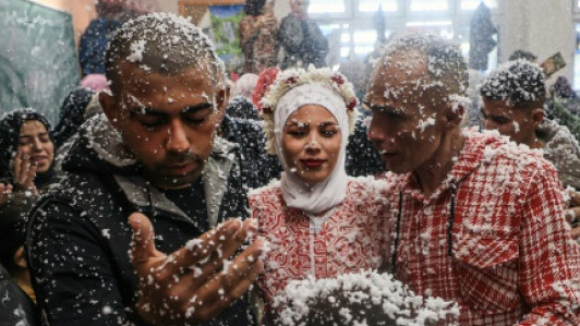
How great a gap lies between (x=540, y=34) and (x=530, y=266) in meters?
10.8

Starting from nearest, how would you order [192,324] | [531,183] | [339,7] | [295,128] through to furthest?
[192,324]
[531,183]
[295,128]
[339,7]

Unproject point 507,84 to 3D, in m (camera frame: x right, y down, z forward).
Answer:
(1.11, -0.40, 2.95)

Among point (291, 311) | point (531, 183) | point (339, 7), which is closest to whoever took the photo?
point (291, 311)

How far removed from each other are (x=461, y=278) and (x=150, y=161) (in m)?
0.87

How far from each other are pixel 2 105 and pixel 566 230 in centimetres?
501

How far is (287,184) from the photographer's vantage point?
2.03 meters

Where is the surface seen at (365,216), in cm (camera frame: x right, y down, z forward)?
(26, 18, 196)

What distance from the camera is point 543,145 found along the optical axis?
3.09 meters

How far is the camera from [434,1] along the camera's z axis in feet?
37.1

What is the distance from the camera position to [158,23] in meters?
1.38

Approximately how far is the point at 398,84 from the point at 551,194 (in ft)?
1.59

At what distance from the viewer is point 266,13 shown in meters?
5.72

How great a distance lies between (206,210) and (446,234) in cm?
65

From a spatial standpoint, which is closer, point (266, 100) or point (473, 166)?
point (473, 166)

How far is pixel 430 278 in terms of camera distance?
5.22 ft

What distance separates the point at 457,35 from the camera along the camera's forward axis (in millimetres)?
11280

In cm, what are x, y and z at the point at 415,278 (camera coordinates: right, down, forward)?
(36, 33, 163)

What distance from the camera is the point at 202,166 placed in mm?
1394

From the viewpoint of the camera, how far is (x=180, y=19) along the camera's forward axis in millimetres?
1423

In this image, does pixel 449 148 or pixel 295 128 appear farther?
pixel 295 128

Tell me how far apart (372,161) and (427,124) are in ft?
4.65

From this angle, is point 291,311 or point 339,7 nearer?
point 291,311
